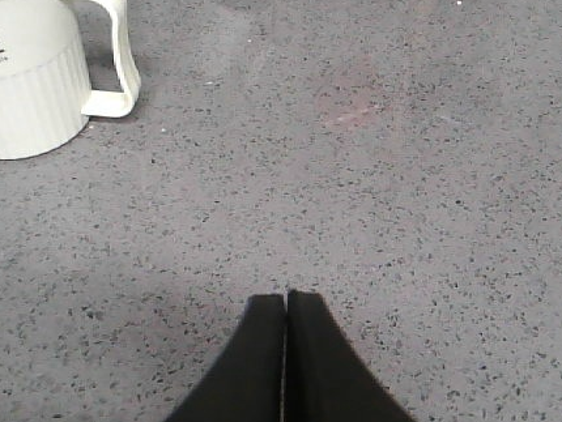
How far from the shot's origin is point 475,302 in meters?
0.289

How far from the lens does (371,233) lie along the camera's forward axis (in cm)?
31.3

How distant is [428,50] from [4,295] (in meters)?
0.284

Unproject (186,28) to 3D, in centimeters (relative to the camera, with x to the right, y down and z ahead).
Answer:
(-6.2, -12.0, 41.8)

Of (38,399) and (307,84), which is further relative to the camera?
(307,84)

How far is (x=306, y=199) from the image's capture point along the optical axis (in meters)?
0.326

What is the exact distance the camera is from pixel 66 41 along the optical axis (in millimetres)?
311

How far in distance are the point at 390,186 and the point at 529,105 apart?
0.364 feet

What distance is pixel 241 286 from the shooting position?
0.291 metres

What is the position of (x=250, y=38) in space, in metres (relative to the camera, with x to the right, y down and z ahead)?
(-0.020, -0.112, 0.412)

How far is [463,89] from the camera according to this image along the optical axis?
384mm

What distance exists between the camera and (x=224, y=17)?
427 mm

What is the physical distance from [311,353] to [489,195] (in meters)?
0.263

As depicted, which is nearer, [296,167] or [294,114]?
[296,167]

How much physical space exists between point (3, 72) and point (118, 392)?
0.502 ft

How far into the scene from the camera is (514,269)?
0.301m

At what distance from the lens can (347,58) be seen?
1.317 feet

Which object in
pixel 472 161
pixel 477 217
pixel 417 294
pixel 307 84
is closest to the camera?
pixel 417 294

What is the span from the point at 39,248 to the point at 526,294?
8.79 inches

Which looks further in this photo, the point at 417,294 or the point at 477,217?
the point at 477,217

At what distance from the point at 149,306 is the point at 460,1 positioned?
308 millimetres

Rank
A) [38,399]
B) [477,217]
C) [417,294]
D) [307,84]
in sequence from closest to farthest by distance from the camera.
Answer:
1. [38,399]
2. [417,294]
3. [477,217]
4. [307,84]

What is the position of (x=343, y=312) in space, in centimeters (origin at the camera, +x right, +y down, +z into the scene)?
(2.7, 4.5, 28.3)
